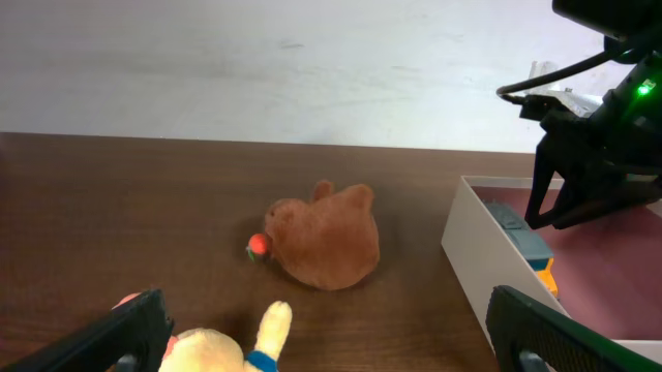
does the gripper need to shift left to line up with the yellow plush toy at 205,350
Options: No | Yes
Yes
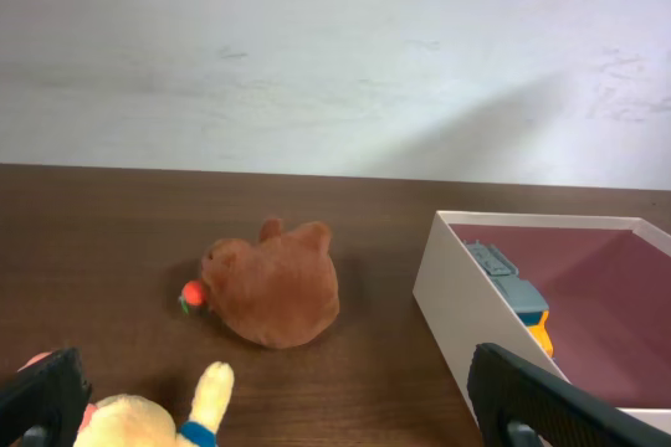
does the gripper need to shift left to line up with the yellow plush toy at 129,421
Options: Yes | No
Yes
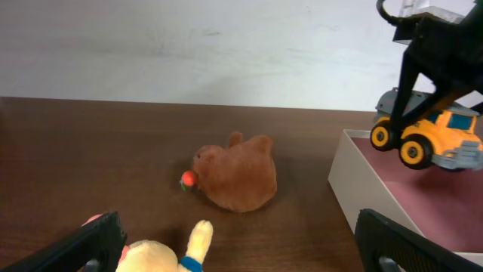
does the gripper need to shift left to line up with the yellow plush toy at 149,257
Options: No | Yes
Yes
